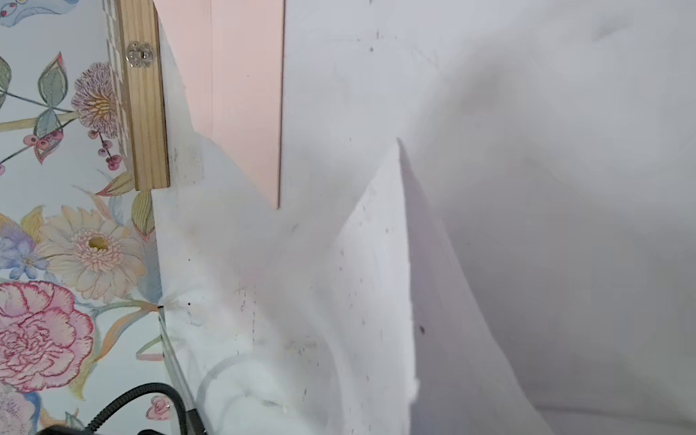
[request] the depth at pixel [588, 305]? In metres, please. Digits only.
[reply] 0.084
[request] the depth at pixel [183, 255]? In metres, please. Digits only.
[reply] 0.477
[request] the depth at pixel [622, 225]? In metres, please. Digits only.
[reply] 0.076
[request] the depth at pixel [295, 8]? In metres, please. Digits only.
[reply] 0.177
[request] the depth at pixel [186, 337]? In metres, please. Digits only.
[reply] 0.529
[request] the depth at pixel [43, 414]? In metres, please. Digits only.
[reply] 0.697
